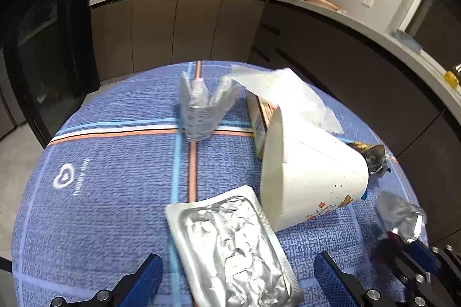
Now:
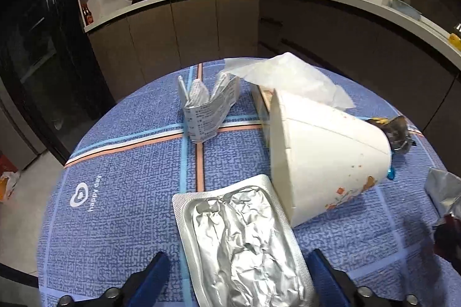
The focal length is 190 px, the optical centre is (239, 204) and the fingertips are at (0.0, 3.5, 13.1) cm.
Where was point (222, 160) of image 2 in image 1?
[214, 162]
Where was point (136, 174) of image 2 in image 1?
[127, 163]
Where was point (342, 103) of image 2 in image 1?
[331, 125]
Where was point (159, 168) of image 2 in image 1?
[152, 160]
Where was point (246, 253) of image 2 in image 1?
[237, 257]
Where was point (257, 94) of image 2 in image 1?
[254, 104]
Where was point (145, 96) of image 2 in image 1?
[142, 84]
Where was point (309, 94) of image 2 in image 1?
[303, 113]
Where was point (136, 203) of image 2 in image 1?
[125, 193]
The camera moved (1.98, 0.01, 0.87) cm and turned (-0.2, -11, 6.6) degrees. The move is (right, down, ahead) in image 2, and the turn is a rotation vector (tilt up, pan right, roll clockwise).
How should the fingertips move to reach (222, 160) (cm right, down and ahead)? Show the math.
Same point in image 1: (214, 162)
Lens distortion: small
Without the rotation = (214, 162) rotated by (0.2, 11, -6.6) degrees = (246, 163)
Disparity in x = 246 - 222 = 24 px
Pixels from centre = 246 - 239 = 7 px
Depth = (focal length * move right - pixels from centre * move ahead) / disparity = (190 * 1.98 - 7 * 0.87) / 24 = (376.2 - 6.09) / 24 = 370.11 / 24 = 15.4 cm
Right of the camera = (x - centre x) * depth / focal length = (222 - 239) * 15.4 / 190 = -1.4 cm
Down from the camera = (y - centre y) * depth / focal length = (160 - 204) * 15.4 / 190 = -3.6 cm
From the fingertips = (right, down, depth) - fingertips = (-1.4, -3.6, 15.4) - (0.0, 3.5, 13.1) = (-1.4, -7.1, 2.3) cm
If I closed now, would that point be between the fingertips? no
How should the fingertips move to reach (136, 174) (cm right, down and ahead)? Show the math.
Same point in image 1: (127, 163)
Lens distortion: too large to triangulate
Estimated depth ~ 15.1 cm
Right of the camera ~ -9.3 cm
Down from the camera ~ -2.7 cm
From the fingertips = (right, down, depth) - fingertips = (-9.3, -2.7, 15.1) - (0.0, 3.5, 13.1) = (-9.3, -6.2, 2.0) cm
If I closed now, would that point be between the fingertips? no
